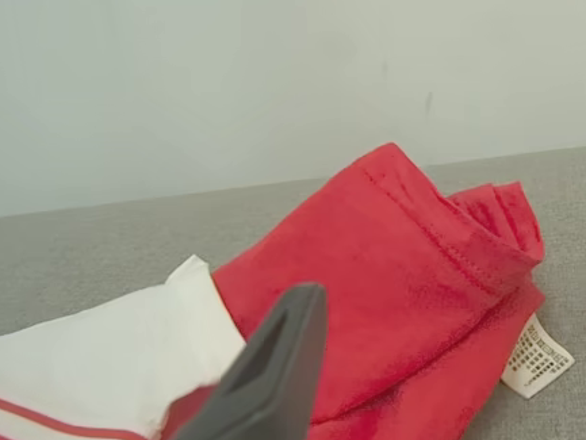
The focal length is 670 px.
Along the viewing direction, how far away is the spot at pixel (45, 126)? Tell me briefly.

I'd estimate 74.7cm.

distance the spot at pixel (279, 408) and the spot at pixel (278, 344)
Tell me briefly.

That's roughly 1.1cm.

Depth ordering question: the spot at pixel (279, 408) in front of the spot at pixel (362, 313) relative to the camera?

yes

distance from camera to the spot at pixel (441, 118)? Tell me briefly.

Somewhere near 59.8cm.

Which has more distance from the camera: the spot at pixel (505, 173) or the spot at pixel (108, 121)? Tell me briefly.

The spot at pixel (108, 121) is further.

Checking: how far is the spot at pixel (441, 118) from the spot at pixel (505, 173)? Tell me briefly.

It's about 20.9cm.

